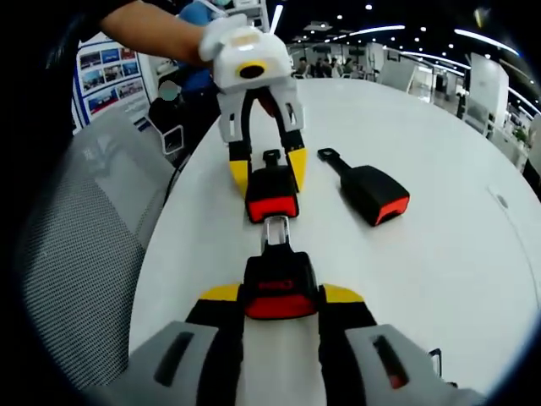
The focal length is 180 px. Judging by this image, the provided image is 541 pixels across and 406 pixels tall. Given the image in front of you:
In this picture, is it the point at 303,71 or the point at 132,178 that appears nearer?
the point at 132,178

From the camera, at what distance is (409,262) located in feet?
0.41

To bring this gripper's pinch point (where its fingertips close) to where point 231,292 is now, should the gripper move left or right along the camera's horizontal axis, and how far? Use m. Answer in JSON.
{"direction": "left", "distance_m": 0.031}

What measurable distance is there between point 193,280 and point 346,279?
5.39 inches

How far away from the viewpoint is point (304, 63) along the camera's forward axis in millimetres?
3855

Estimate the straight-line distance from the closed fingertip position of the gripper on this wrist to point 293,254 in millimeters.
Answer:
28

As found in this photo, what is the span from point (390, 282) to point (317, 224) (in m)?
0.09

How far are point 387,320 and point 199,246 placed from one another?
0.19 meters

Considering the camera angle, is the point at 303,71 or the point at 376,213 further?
the point at 303,71

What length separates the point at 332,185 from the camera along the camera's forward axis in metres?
0.21

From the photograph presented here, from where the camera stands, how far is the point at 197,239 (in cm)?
18.1

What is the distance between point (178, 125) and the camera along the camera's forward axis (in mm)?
1404

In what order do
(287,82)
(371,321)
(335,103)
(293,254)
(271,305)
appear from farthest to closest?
(335,103)
(287,82)
(293,254)
(271,305)
(371,321)

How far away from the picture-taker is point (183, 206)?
22.5cm

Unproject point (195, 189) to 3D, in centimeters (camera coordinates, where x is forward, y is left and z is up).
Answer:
(24.9, 12.3, 2.6)

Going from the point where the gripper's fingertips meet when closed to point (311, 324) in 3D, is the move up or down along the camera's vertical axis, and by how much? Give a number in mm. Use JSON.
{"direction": "down", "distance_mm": 25}

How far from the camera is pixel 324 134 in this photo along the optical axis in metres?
0.32

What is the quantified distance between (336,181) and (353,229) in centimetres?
7.7

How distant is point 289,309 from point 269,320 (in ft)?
0.06

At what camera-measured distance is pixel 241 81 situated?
0.451ft

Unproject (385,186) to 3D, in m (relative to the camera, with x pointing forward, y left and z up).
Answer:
(0.155, -0.109, 0.021)

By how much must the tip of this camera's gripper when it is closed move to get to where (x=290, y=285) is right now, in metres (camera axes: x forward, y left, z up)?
(-0.016, -0.005, 0.010)

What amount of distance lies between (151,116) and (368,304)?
6.795 feet

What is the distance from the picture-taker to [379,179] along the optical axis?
16.4cm

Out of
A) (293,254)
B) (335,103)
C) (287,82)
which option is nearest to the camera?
(293,254)

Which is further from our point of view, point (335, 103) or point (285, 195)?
point (335, 103)

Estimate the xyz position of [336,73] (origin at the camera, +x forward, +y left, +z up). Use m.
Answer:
(4.065, -1.809, 4.056)
